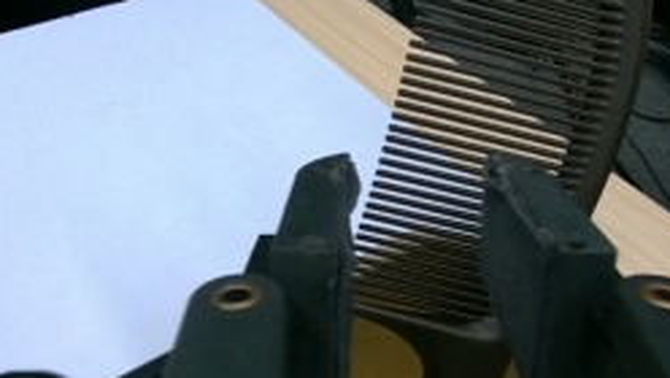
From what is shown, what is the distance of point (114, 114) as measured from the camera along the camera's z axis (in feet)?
1.104

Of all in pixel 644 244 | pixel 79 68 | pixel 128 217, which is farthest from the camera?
pixel 79 68

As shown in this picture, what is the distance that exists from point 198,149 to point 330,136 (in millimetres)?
73

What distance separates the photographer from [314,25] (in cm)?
42.2

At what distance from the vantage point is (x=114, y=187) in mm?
300

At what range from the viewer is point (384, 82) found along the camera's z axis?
1.249ft

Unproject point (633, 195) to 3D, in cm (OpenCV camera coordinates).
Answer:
(18.2, 0.4, 34.7)

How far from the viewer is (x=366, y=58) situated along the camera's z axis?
0.400 meters

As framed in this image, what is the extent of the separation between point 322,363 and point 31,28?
0.388 meters

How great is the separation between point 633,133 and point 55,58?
4.362 feet

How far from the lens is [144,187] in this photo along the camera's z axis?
302 mm

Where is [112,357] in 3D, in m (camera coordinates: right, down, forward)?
(-0.088, 0.067, 0.241)

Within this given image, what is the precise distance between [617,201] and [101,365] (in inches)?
11.32

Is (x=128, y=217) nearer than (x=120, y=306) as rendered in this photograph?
No

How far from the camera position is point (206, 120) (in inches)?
13.34

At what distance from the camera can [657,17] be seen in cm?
159.7

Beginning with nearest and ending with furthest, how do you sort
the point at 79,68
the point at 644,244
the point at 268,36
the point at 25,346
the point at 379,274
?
the point at 379,274, the point at 25,346, the point at 644,244, the point at 79,68, the point at 268,36

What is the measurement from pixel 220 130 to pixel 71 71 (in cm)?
10.4

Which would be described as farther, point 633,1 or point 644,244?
point 644,244

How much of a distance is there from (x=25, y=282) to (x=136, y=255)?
46 mm

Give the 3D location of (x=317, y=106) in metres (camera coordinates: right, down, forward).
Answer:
(-0.010, -0.050, 0.355)

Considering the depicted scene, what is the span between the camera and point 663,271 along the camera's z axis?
1.017 feet

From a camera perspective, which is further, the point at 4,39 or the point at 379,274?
the point at 4,39
